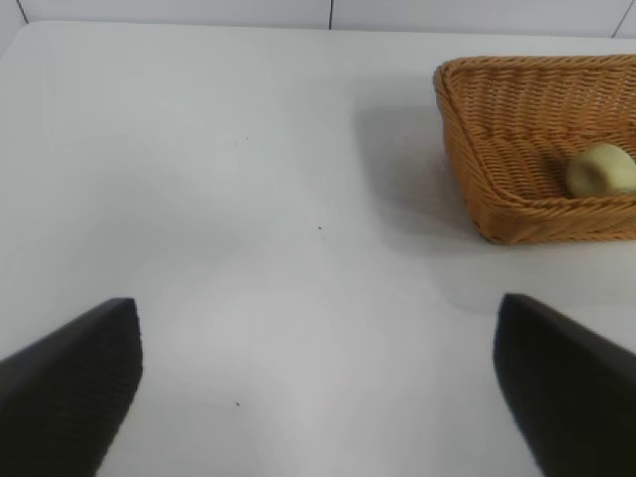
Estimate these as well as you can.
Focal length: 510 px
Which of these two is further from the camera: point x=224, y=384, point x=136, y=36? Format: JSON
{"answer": "point x=136, y=36"}

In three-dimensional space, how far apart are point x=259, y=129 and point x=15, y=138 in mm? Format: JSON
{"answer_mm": 239}

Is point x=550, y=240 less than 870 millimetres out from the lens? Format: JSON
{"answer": true}

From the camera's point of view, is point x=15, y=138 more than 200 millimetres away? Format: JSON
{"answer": true}

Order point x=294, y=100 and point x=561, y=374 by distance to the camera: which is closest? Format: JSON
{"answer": "point x=561, y=374"}

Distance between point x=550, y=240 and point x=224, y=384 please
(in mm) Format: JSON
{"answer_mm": 305}

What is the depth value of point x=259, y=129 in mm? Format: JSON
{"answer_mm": 547}

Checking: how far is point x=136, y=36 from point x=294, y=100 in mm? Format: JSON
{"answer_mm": 225}

